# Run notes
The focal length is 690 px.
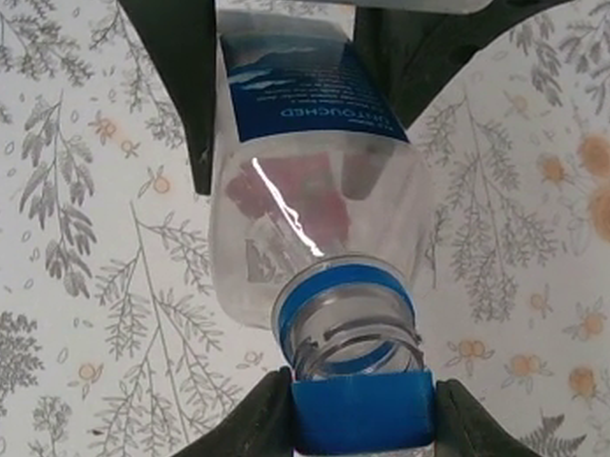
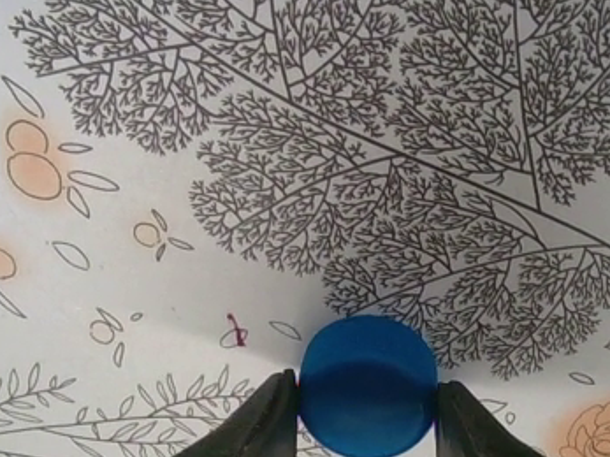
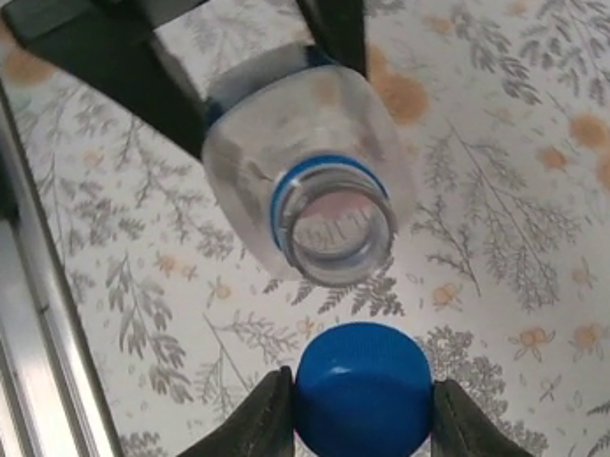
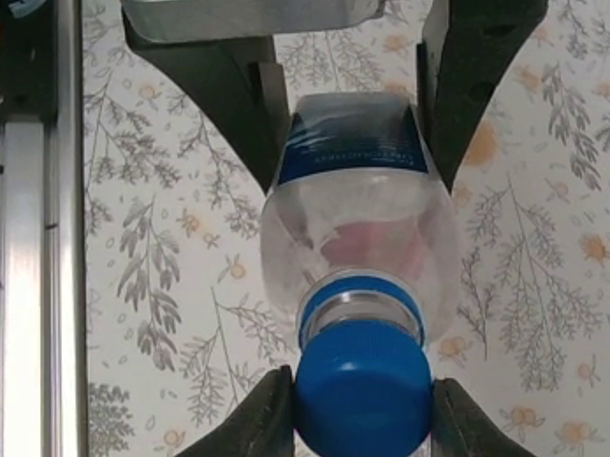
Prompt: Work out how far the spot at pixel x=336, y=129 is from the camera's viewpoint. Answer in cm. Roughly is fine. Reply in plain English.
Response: From the lens, the spot at pixel x=336, y=129 is about 21 cm away.

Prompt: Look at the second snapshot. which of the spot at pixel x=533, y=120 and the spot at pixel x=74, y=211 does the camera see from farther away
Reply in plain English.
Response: Looking at the spot at pixel x=533, y=120 and the spot at pixel x=74, y=211, the one further back is the spot at pixel x=74, y=211.

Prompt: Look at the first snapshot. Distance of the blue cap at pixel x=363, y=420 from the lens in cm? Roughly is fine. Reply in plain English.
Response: The range from the camera to the blue cap at pixel x=363, y=420 is 13 cm.

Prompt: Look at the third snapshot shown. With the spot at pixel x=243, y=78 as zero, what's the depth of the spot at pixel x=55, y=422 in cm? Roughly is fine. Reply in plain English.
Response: The depth of the spot at pixel x=55, y=422 minus the depth of the spot at pixel x=243, y=78 comes out to 20 cm.

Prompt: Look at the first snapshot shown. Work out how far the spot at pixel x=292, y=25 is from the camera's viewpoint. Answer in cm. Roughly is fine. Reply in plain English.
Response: Seen from the camera, the spot at pixel x=292, y=25 lies at a depth of 22 cm.

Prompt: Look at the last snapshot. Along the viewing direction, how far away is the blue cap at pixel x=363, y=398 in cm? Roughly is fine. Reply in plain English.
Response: From where the picture was taken, the blue cap at pixel x=363, y=398 is about 13 cm away.

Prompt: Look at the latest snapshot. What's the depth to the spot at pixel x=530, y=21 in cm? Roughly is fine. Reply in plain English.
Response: The spot at pixel x=530, y=21 lies at roughly 16 cm from the camera.

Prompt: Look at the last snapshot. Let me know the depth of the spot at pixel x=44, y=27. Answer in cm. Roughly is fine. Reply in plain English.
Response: Measured from the camera, the spot at pixel x=44, y=27 is 47 cm away.

